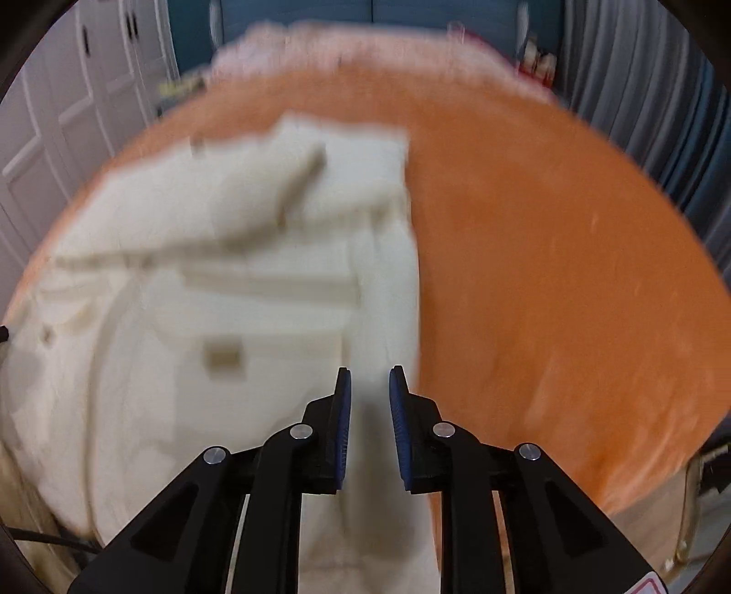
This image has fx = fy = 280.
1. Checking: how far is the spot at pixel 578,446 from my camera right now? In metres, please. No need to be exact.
Estimated at 0.14 metres.
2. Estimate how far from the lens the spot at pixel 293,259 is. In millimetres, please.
Its depth is about 202 millimetres.
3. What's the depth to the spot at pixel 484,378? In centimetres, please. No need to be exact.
Close to 18 centimetres.
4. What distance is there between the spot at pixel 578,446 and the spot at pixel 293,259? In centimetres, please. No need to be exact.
I'd say 26 centimetres.
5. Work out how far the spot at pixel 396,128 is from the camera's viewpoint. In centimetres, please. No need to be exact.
Around 42 centimetres.
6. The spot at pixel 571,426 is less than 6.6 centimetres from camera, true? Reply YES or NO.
NO
